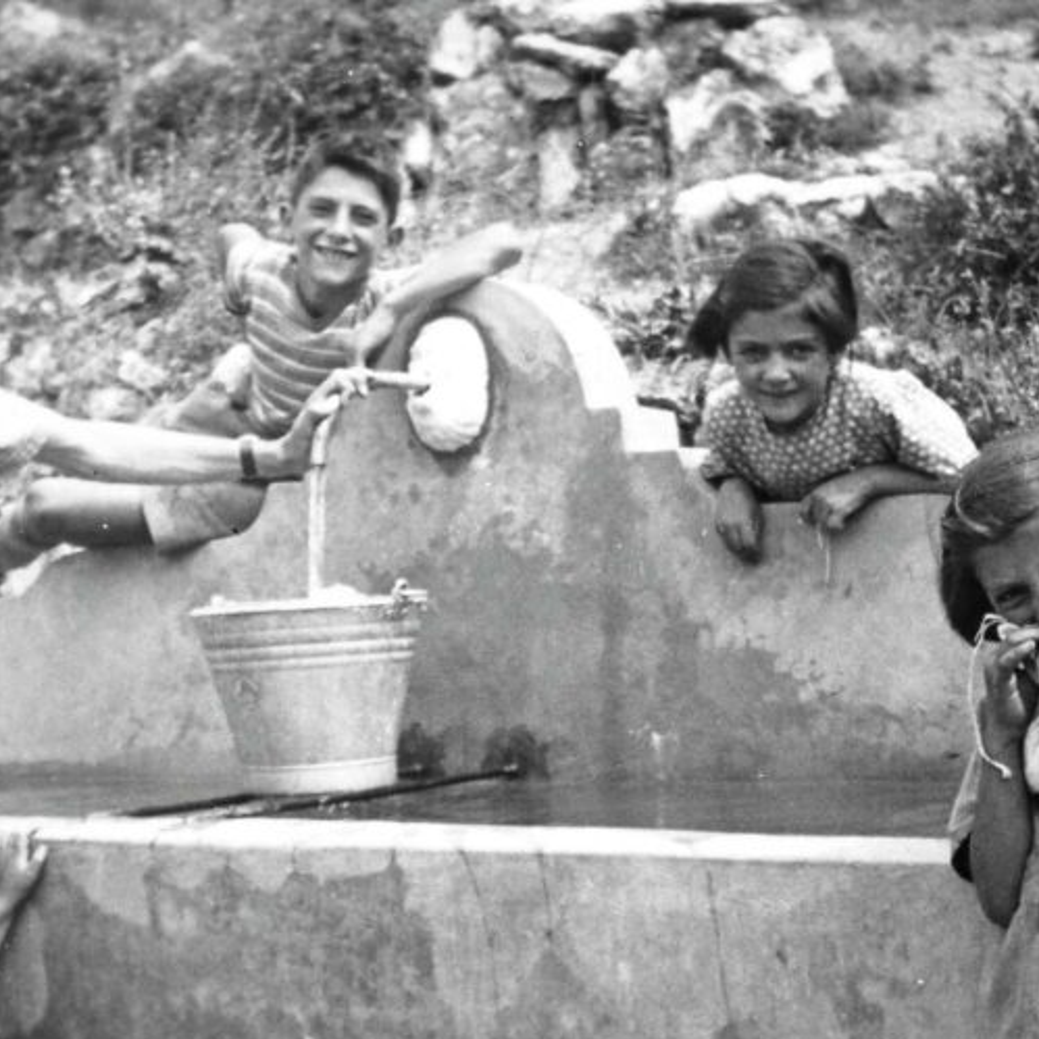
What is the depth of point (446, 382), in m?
5.363
